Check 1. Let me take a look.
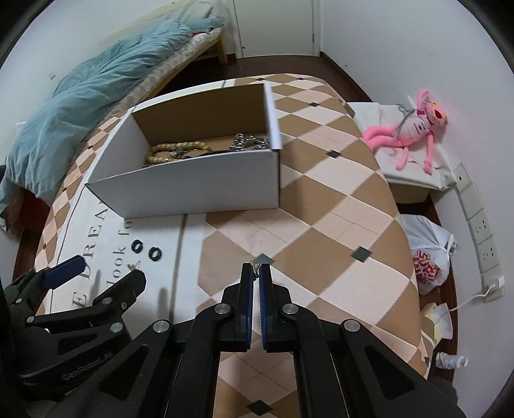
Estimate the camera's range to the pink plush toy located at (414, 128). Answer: Around 18.4 in
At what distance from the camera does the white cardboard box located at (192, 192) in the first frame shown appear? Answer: Around 6.2 in
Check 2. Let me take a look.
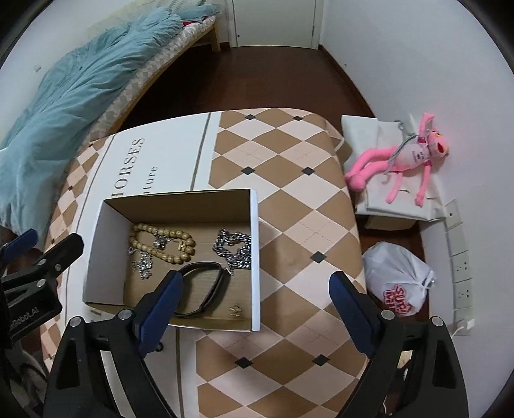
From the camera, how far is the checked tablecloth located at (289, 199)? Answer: Around 9.8 in
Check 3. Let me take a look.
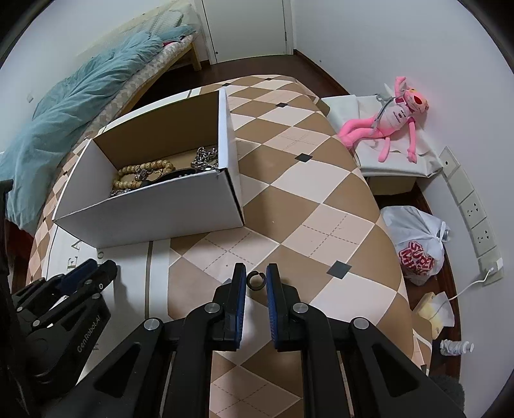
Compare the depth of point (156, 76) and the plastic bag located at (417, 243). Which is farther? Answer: Point (156, 76)
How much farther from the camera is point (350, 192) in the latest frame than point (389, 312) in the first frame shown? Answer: 2.1 in
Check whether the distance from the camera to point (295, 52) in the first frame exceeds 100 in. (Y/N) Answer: N
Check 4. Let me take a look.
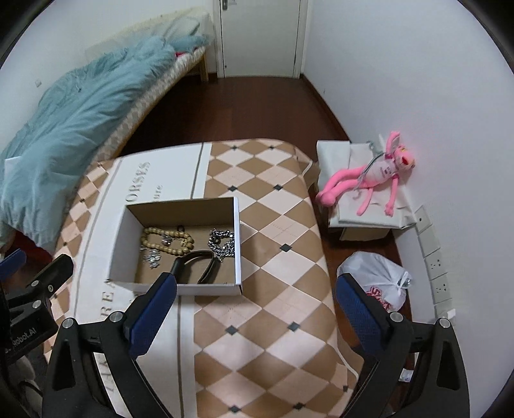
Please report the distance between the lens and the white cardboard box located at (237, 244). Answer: Around 8.9 in
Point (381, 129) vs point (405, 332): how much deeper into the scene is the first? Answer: Around 26.4 in
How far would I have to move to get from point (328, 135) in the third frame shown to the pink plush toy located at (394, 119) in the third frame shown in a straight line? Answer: Around 21.1 in
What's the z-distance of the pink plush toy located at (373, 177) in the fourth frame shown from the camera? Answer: Around 26.0 in
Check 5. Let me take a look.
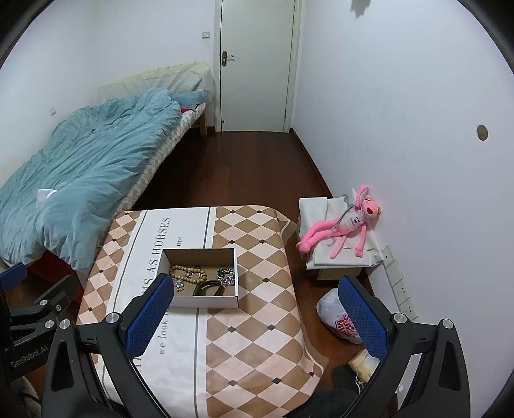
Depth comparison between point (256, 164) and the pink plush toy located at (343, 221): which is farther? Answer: Point (256, 164)
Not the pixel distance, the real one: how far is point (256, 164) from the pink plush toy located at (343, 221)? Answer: Around 42.8 in
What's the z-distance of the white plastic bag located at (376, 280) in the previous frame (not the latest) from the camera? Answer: Around 21.6 in
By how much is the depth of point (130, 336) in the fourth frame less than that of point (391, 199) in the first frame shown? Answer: 4.4 in
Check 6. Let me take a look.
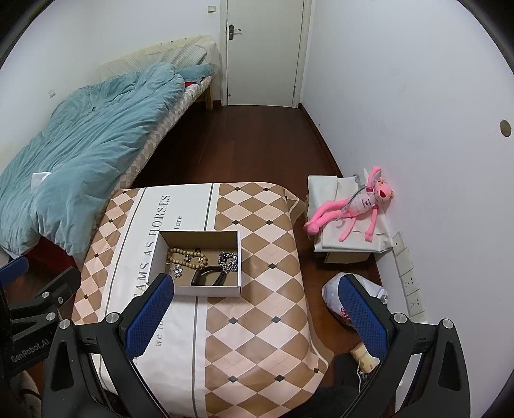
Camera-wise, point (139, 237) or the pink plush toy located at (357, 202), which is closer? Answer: Point (139, 237)
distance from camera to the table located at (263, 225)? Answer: Around 19.6 in
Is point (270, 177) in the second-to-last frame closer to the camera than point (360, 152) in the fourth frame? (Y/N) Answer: N
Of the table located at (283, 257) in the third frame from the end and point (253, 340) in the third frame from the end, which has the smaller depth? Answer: Point (253, 340) in the third frame from the end
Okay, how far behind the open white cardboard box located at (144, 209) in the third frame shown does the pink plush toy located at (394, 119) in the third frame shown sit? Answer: Around 14.2 in
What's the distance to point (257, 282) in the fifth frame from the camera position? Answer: Around 18.0 in
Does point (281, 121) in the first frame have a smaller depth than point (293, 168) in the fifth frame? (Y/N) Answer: Y
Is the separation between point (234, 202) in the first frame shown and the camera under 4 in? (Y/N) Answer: N
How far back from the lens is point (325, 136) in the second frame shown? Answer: Around 11.5 in
